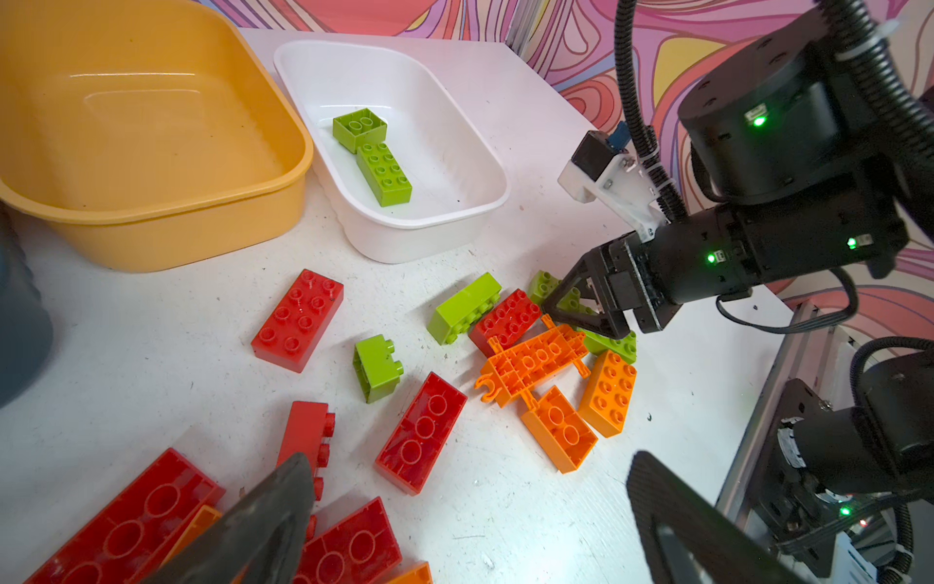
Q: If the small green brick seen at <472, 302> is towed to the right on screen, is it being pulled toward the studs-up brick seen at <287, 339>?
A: no
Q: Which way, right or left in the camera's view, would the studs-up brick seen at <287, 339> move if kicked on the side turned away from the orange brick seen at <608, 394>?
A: right
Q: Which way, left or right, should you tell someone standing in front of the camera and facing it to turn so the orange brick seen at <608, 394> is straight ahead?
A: left
